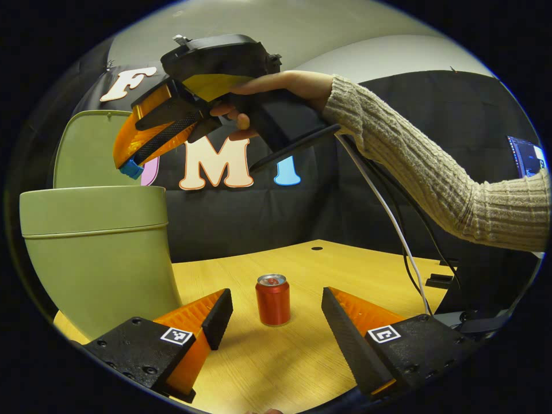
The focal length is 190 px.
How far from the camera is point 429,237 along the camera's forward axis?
0.70 m

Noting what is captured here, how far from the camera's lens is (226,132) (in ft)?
2.51

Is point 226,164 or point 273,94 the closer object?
point 273,94

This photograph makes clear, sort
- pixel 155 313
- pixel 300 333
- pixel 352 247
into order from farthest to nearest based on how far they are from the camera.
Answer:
1. pixel 352 247
2. pixel 300 333
3. pixel 155 313

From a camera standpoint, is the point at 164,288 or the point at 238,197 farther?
the point at 238,197

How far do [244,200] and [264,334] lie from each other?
65.4 centimetres

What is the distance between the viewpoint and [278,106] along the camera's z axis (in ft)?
0.42

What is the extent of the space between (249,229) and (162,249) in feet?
2.24

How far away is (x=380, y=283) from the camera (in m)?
0.36

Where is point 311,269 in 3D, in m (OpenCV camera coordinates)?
(0.111, 0.220, 0.521)

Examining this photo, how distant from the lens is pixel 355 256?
0.61 meters

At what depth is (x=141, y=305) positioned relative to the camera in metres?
0.11

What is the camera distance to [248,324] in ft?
0.81

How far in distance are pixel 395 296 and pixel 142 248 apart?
1.445 feet

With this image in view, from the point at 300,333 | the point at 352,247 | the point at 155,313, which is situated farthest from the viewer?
the point at 352,247

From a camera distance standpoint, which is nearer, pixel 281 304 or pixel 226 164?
pixel 281 304

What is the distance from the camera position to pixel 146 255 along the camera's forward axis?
0.12m

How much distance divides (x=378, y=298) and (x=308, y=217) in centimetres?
69.8

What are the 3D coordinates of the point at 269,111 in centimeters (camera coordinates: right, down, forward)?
(-0.5, -8.6, 12.7)

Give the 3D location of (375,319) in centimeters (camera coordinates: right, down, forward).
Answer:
(5.8, 7.5, 7.5)

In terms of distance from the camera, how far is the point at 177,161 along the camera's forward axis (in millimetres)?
653

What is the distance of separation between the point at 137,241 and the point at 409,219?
1011mm

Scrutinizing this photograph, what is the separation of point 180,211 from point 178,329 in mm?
693
